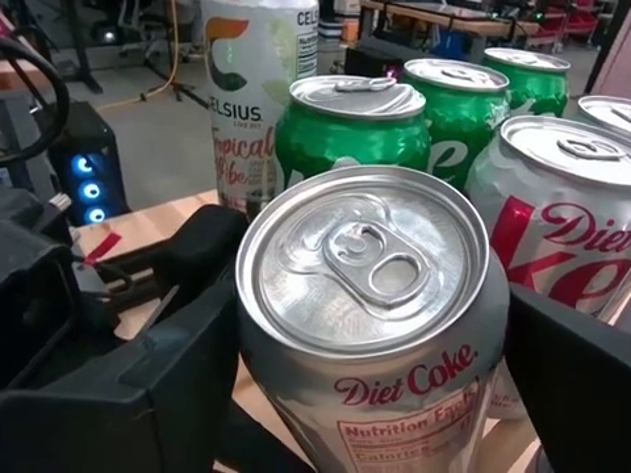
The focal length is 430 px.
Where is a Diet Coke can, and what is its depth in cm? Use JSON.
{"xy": [368, 284], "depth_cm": 8.7}
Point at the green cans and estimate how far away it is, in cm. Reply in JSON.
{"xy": [351, 118], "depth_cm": 15.4}
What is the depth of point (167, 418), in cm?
6.3
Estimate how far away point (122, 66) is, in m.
3.791
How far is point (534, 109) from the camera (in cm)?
25.9
